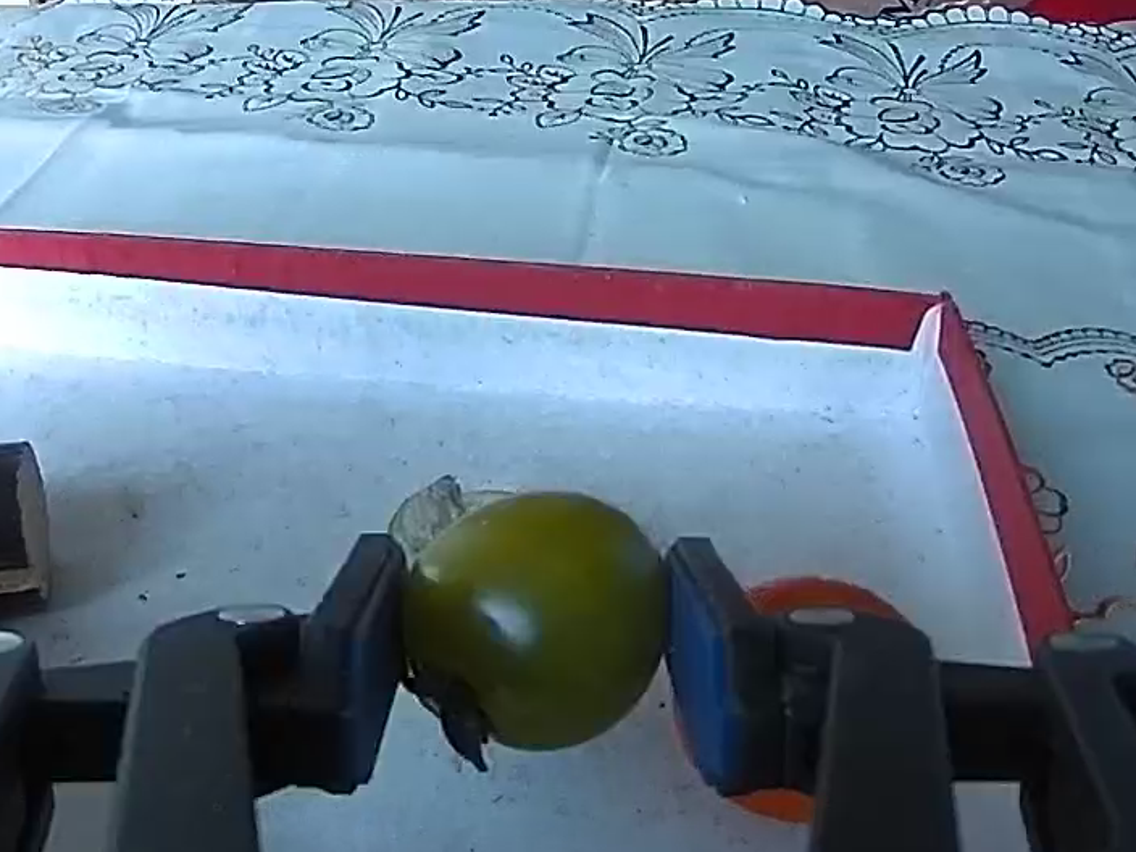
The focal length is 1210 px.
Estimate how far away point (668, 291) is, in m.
0.283
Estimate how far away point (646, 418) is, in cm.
28.4
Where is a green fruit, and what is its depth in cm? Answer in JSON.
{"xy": [533, 620], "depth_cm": 12.6}
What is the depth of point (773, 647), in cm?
9.9
